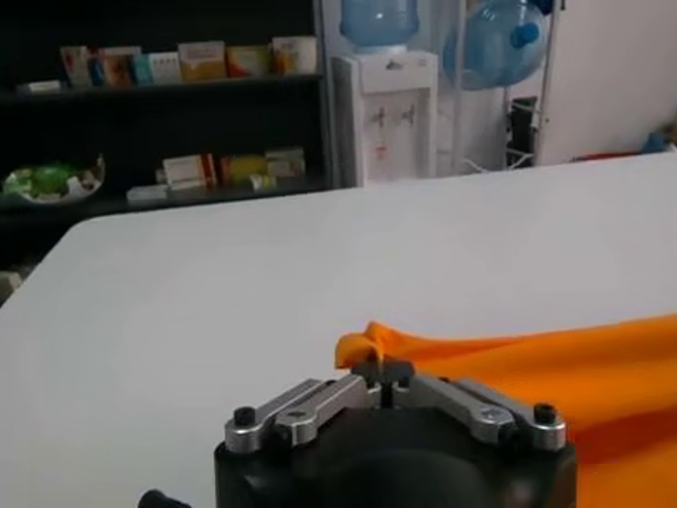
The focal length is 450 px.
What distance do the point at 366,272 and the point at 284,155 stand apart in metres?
1.417

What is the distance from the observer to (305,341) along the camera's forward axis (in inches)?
13.34

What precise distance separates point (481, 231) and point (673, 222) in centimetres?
20.5

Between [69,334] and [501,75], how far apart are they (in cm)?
151.0

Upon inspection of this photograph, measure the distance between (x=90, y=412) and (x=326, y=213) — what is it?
0.330m

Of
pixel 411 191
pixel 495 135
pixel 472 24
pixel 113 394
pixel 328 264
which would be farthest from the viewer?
pixel 495 135

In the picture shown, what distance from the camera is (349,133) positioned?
1.549 metres

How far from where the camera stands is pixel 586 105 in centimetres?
201.8

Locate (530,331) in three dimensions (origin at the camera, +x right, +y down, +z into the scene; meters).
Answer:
(0.141, 0.057, 0.326)

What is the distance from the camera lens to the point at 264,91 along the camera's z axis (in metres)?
1.714

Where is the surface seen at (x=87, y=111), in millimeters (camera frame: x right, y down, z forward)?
(-899, -511, 1659)

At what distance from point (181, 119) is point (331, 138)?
1.858 feet

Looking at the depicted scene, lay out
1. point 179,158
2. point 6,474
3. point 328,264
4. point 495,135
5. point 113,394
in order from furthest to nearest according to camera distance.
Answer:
1. point 495,135
2. point 179,158
3. point 328,264
4. point 113,394
5. point 6,474

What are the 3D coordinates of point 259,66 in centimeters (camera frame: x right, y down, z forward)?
(-27.6, -65.8, 161.3)

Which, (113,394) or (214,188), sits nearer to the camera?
(113,394)

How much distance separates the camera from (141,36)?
1593 millimetres

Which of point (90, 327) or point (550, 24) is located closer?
point (90, 327)

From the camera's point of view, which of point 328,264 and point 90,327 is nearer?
point 90,327

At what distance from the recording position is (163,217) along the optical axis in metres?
0.574

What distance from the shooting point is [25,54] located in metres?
1.570

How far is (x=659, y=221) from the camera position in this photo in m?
0.466

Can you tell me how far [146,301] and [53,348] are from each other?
0.077m

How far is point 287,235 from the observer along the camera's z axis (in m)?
0.505
